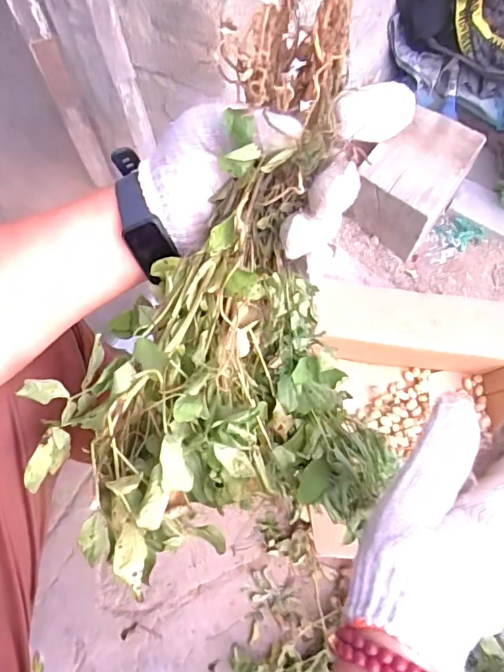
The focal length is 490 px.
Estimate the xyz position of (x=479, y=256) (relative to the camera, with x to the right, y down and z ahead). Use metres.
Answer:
(0.463, -0.162, 1.000)

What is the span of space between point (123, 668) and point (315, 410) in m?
0.54

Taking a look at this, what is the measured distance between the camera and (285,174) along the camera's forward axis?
26.1 centimetres

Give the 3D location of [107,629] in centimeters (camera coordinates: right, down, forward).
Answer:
(-19.6, 39.8, 66.6)

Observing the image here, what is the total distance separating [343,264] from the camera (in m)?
0.90

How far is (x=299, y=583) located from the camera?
0.71 m

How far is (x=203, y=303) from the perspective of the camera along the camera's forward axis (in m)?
0.28

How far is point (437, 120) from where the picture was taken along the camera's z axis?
932 mm

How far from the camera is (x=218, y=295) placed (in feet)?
0.91

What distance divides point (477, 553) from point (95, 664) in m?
0.61

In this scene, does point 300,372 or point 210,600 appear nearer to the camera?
point 300,372

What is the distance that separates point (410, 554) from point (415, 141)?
85.1 centimetres

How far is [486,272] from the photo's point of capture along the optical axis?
0.99 metres

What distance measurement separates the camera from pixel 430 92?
1100mm

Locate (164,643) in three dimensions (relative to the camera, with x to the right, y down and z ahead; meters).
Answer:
(-0.119, 0.417, 0.666)

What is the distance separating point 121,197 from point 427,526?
0.802ft

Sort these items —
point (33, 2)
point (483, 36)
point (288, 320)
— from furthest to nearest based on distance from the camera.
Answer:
point (483, 36)
point (33, 2)
point (288, 320)

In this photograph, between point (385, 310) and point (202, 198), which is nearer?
point (202, 198)

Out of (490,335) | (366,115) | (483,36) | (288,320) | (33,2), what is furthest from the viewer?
(483,36)

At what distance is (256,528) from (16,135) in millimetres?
768

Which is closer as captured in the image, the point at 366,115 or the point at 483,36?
the point at 366,115

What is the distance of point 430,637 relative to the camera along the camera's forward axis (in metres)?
0.22

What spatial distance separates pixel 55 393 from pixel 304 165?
0.630ft
